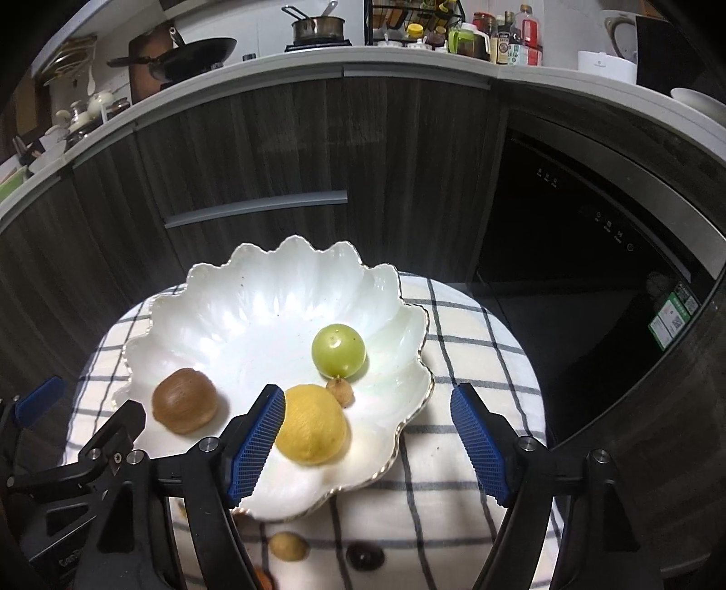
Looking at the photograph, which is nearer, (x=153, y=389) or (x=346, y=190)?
(x=153, y=389)

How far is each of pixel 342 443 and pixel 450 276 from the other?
84.2 cm

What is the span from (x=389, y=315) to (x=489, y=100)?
657 millimetres

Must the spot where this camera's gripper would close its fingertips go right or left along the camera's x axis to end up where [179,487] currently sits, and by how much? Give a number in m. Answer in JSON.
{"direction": "left", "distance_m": 0.056}

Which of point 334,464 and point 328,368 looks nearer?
point 334,464

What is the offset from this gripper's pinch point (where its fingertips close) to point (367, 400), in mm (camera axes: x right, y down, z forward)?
(-1, 39, 106)

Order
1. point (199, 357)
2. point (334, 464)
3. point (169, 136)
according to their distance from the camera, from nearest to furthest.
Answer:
point (334, 464) → point (199, 357) → point (169, 136)

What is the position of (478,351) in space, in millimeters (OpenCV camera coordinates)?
(121, 41, 283)

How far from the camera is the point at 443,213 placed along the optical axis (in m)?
0.755

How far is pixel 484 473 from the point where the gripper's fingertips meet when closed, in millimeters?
68

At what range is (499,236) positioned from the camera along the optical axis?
0.685m

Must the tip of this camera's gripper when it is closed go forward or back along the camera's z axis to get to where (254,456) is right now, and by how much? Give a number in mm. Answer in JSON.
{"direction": "back", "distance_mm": 51}

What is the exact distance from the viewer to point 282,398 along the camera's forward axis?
10.9 centimetres

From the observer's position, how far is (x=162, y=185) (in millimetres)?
597

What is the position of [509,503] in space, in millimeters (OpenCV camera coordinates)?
(39, 51, 55)

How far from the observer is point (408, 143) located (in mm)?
605

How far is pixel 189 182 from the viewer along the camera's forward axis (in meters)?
0.613

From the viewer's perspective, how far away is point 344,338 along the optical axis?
23.4 centimetres

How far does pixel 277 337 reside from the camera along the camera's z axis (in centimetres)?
29.2

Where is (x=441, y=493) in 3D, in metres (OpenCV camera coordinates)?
(0.061, 0.146, 0.187)

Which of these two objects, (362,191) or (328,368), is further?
(362,191)

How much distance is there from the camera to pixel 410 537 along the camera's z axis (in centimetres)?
16.3

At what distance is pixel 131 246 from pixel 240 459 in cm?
106.9

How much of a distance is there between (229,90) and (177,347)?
2.025ft

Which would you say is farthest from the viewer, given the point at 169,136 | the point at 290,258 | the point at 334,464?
the point at 169,136

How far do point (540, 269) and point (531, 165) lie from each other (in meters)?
0.234

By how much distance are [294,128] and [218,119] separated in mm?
205
